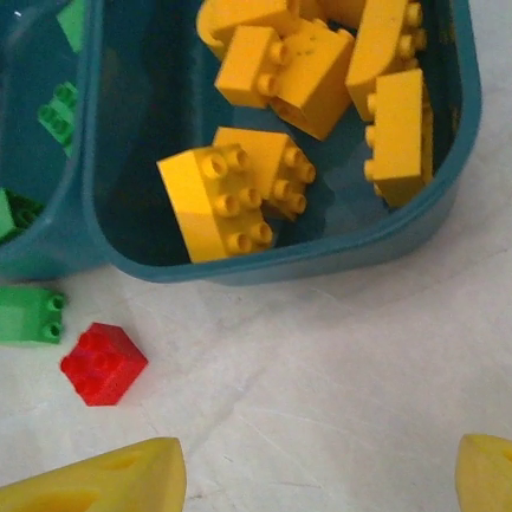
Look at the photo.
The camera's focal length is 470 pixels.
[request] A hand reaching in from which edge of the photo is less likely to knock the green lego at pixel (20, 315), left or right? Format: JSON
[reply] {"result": "right"}
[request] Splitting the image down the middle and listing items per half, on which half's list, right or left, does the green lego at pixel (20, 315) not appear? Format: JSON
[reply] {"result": "right"}
